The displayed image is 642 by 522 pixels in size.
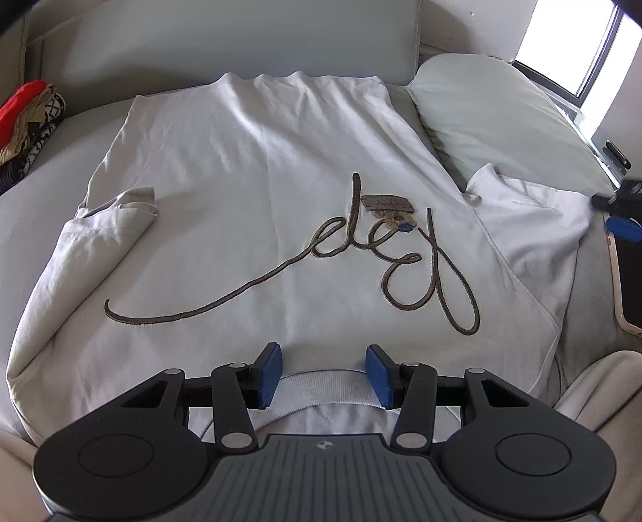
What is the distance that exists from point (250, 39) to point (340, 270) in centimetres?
48.1

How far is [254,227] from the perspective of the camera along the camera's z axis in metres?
0.221

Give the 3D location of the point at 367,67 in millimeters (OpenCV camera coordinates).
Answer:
(72, -386, 444)

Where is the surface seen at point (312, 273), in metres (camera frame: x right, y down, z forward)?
(-0.010, -0.004, 0.199)

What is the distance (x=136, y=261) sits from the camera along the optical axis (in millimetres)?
190

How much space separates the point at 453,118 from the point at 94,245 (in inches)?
17.83

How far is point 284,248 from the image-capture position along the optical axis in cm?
21.1

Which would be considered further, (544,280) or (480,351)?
(544,280)

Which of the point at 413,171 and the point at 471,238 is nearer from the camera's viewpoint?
the point at 471,238

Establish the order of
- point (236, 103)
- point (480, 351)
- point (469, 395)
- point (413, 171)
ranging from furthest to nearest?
point (236, 103)
point (413, 171)
point (480, 351)
point (469, 395)

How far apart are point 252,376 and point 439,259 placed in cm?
17.0

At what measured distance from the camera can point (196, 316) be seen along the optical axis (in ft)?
0.558

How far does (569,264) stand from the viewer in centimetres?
22.7

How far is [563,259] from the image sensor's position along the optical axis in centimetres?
23.1

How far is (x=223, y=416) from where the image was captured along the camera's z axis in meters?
0.068

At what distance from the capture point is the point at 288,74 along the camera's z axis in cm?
44.2

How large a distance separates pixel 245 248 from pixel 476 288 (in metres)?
0.171

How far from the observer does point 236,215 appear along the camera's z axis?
0.228 meters

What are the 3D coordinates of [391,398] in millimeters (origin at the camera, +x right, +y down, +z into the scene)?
(22, 40, 96)

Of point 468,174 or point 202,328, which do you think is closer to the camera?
point 202,328

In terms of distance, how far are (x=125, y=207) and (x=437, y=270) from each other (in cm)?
24.6

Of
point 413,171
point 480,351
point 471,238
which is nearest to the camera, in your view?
point 480,351

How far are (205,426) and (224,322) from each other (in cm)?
6.4
